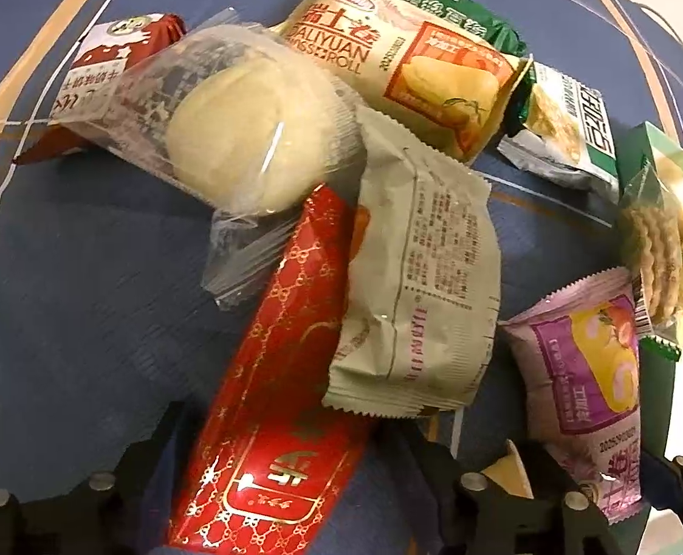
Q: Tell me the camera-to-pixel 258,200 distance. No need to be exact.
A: 9 centimetres
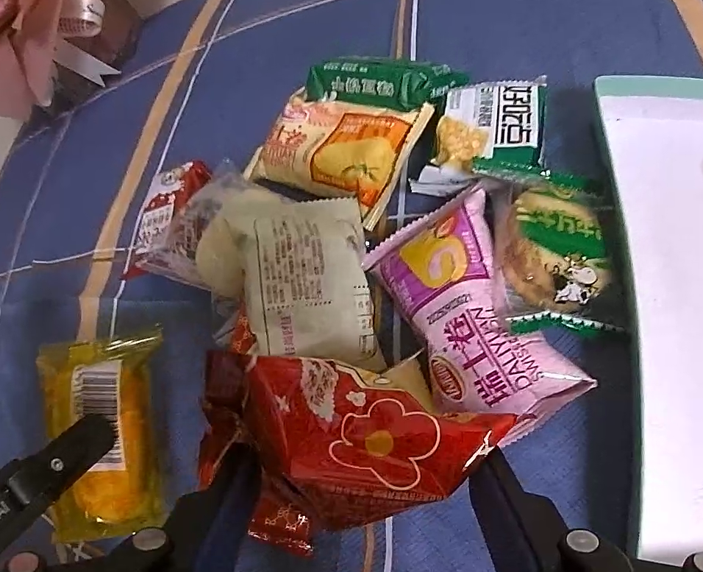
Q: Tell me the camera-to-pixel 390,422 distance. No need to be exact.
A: 9 centimetres
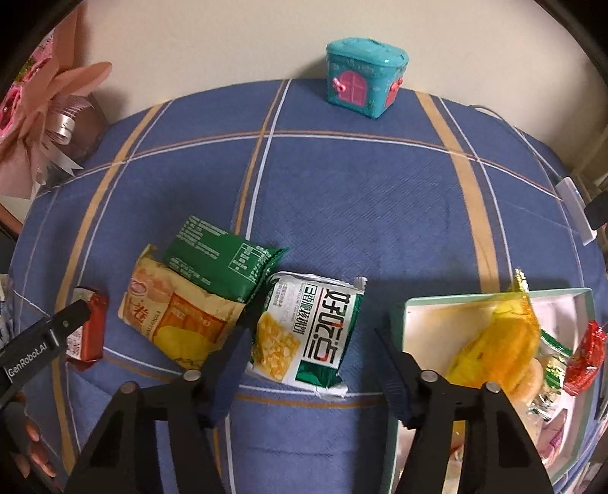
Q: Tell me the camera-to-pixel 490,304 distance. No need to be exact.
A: 13 centimetres
